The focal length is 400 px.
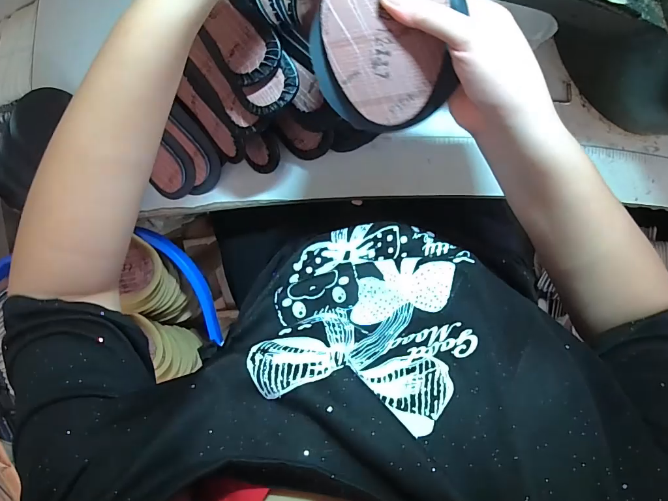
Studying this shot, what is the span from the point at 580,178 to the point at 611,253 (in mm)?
62

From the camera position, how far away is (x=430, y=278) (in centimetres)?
26.6

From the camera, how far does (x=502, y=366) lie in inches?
7.21

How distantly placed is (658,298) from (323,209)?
35.9 centimetres

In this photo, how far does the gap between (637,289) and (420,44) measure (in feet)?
0.75

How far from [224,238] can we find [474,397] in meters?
0.44

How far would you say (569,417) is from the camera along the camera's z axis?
160 mm

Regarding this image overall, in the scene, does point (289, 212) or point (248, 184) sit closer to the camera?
point (248, 184)

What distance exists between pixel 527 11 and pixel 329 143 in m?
0.25

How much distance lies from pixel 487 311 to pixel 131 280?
39.5 cm

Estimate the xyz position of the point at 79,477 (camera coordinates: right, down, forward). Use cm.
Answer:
(-13.0, 10.5, 14.4)

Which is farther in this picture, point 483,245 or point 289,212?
point 289,212

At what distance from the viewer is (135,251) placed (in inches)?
17.40

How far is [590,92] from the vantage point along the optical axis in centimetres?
34.6

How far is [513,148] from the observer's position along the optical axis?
0.21 m

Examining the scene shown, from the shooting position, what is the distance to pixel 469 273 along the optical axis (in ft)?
0.86

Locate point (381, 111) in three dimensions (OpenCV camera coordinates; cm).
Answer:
(3.0, -9.2, 25.2)

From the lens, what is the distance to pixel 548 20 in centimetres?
31.1

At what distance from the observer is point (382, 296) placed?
0.29 meters

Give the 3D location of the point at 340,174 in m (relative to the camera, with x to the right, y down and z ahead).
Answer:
(0.006, -0.081, 0.419)
